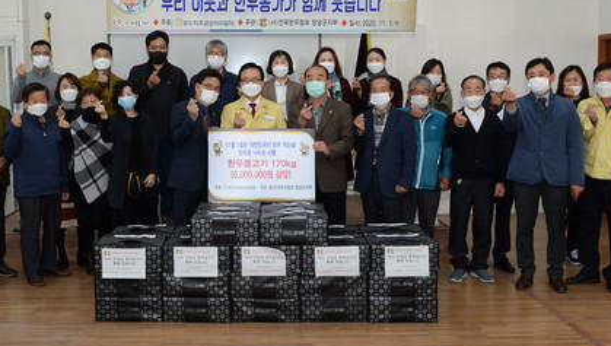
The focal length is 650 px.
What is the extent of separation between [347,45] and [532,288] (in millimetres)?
3606

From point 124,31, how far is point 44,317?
3.37m

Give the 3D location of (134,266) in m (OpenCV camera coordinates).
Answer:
(-0.99, 0.54, 3.74)

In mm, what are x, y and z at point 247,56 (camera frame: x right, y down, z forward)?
(-646, -1291, 7115)

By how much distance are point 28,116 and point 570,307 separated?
3817 mm

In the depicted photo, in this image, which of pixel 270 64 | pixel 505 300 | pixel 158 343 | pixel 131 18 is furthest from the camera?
pixel 131 18

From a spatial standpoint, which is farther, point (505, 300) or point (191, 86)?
point (191, 86)

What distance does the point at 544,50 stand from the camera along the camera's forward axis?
24.4 feet

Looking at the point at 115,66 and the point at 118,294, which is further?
the point at 115,66

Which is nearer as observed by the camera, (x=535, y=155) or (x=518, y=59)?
(x=535, y=155)

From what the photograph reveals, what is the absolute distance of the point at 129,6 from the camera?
20.7ft

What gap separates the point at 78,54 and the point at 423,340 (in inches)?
203

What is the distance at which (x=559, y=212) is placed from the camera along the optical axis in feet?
14.7

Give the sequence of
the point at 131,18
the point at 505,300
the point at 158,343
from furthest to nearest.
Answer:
the point at 131,18, the point at 505,300, the point at 158,343

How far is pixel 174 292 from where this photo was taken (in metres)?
3.81

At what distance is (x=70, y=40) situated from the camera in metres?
7.01

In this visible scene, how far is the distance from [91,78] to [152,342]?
8.27 ft

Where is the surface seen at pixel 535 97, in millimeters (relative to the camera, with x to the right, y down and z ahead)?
(1541, -510, 4423)

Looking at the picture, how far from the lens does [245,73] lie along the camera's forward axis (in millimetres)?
4415

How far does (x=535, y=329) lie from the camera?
3.86m

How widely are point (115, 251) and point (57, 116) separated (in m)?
1.39

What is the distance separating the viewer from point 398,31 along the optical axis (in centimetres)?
662

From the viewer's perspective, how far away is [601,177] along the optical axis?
4535 mm
